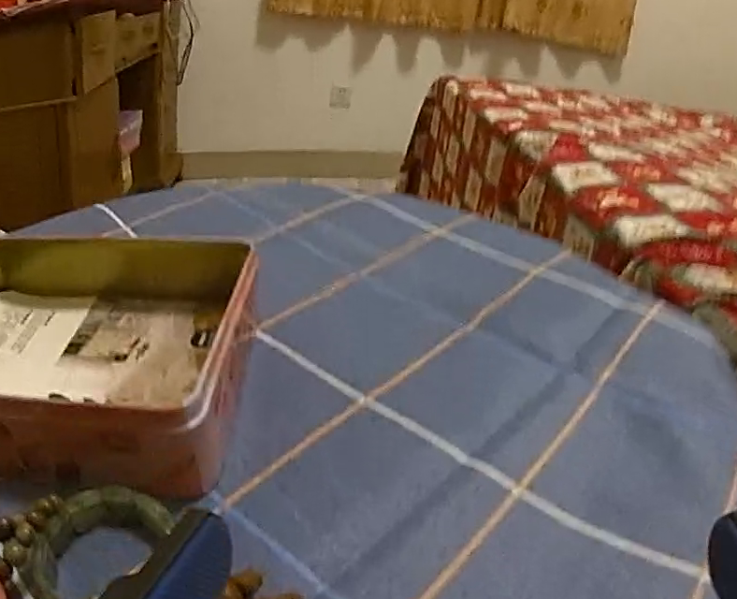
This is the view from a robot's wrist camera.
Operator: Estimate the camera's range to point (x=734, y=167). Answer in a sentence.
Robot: From the viewpoint of this photo, point (x=734, y=167) is 93.7 cm away.
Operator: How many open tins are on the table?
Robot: There is one open tin on the table.
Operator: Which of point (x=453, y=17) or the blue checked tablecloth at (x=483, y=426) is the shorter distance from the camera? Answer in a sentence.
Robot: From the camera's viewpoint, the closer of point (x=453, y=17) and the blue checked tablecloth at (x=483, y=426) is the blue checked tablecloth at (x=483, y=426).
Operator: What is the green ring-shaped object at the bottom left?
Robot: A beaded bracelet.
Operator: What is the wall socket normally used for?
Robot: It is used to plug in electrical devices.
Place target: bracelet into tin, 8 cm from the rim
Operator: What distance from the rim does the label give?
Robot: 8 cm
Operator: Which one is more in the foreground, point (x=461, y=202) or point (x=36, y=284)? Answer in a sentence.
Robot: Of the two, point (x=461, y=202) and point (x=36, y=284), the one nearest the camera is point (x=36, y=284).
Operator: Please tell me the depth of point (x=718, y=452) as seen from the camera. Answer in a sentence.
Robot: The distance from the camera to point (x=718, y=452) comes out to 24.4 cm.
